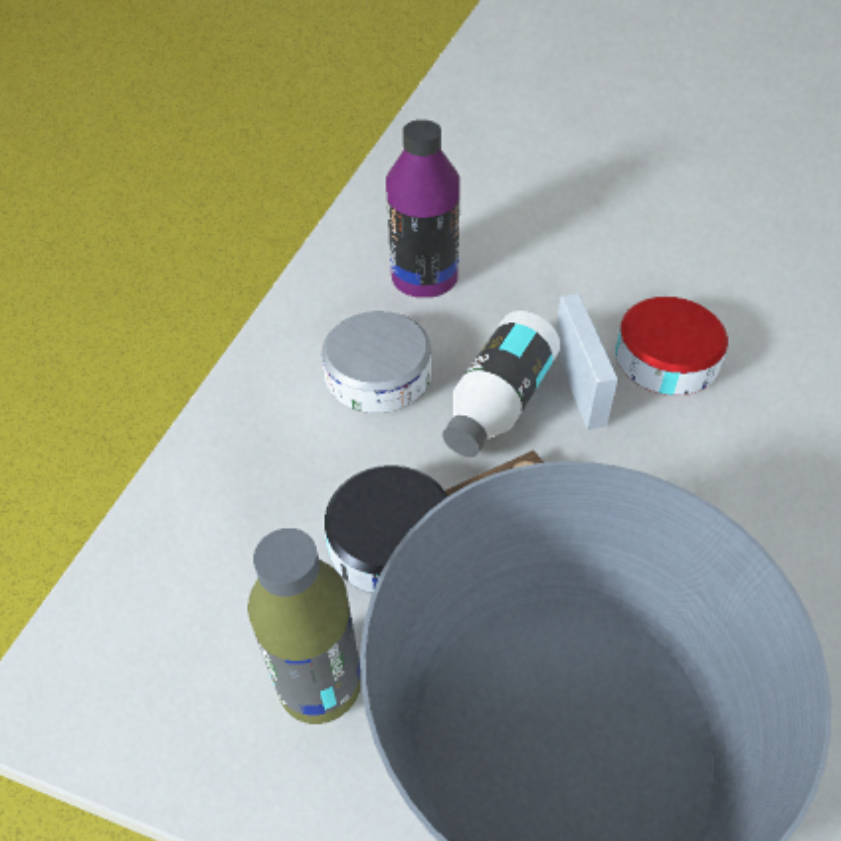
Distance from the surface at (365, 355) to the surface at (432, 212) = 12.8 centimeters
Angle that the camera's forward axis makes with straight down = 39 degrees
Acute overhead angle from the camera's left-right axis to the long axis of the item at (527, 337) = 61 degrees
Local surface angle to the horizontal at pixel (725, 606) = 79 degrees
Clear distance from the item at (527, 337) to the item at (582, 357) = 0.5 centimeters
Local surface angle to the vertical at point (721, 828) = 12 degrees
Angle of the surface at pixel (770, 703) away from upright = 11 degrees
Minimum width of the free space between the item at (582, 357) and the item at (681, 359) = 2.9 centimeters
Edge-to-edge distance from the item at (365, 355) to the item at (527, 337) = 3.0 centimeters
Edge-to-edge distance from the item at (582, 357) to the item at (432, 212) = 10.9 centimeters
